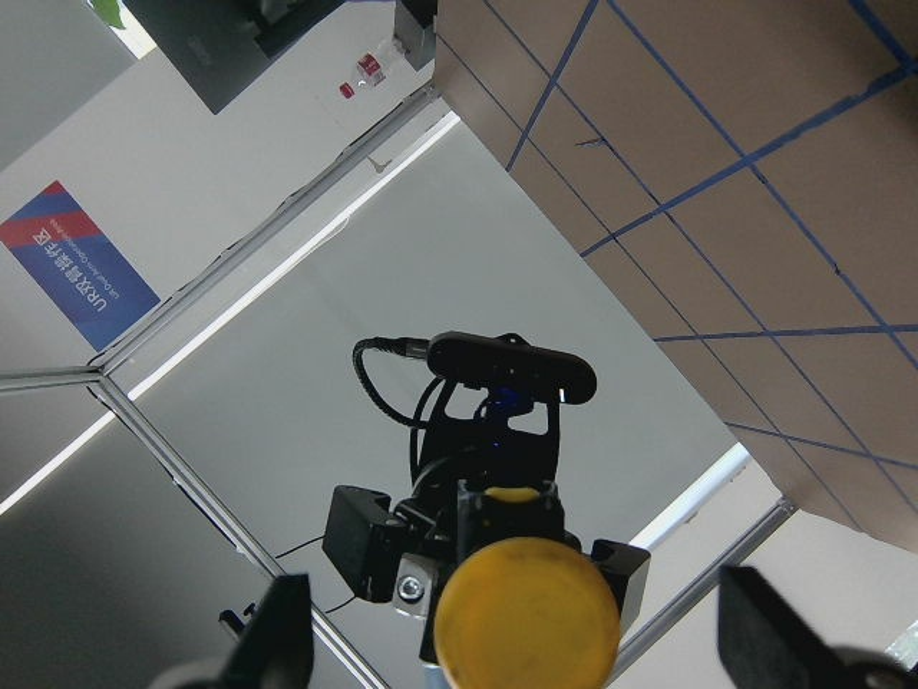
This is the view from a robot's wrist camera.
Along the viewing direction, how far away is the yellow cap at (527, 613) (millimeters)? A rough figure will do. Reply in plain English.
Roughly 135 millimetres from the viewpoint.
